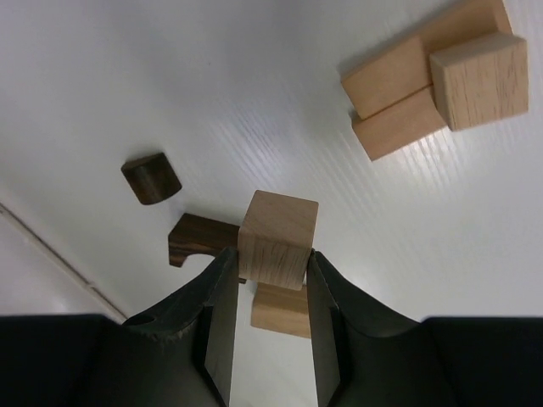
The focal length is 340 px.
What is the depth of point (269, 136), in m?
0.209
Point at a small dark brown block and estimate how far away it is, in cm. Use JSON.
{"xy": [151, 177], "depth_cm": 22.5}
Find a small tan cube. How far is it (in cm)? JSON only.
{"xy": [479, 75], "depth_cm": 13.2}
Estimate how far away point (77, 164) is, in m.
0.247
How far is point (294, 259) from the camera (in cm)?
13.5
